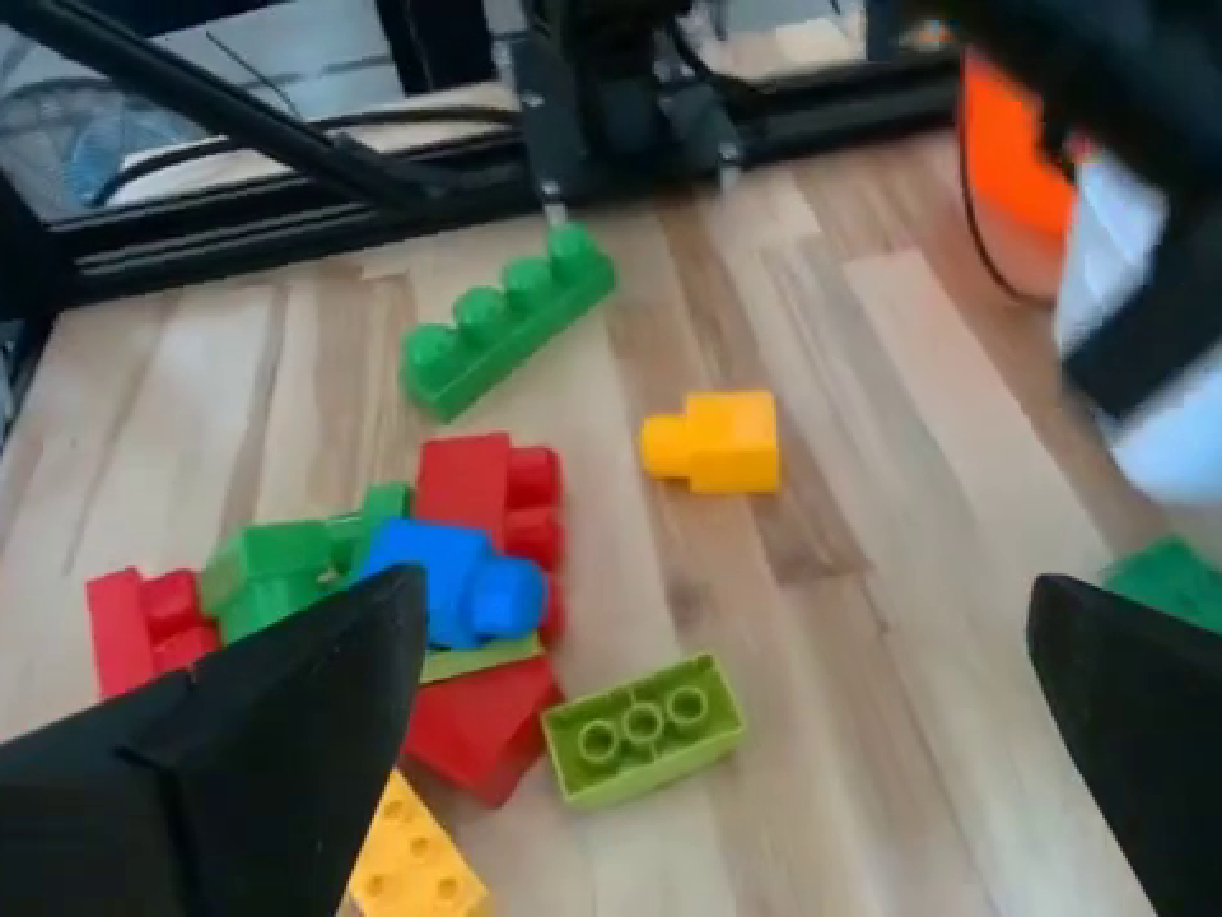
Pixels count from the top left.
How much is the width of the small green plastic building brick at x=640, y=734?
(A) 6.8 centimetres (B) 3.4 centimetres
(B)
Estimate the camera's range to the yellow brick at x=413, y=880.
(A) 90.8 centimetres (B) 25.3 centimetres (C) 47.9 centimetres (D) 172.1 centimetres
(B)
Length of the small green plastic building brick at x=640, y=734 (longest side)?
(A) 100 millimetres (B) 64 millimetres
(B)
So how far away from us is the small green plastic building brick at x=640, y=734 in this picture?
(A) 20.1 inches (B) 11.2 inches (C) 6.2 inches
(B)
